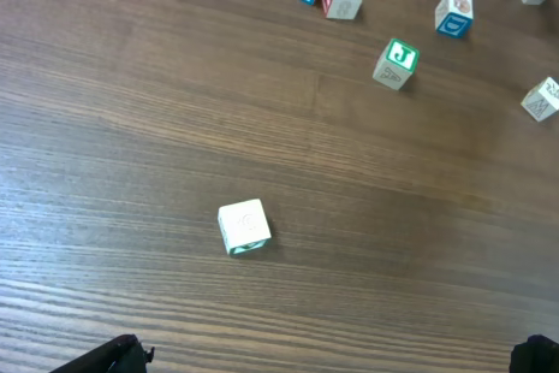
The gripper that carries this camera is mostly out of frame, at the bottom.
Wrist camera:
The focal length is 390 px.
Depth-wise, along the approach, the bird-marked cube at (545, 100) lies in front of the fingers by 36.1 centimetres.
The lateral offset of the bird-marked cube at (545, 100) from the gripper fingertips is 22.4 centimetres to the right.
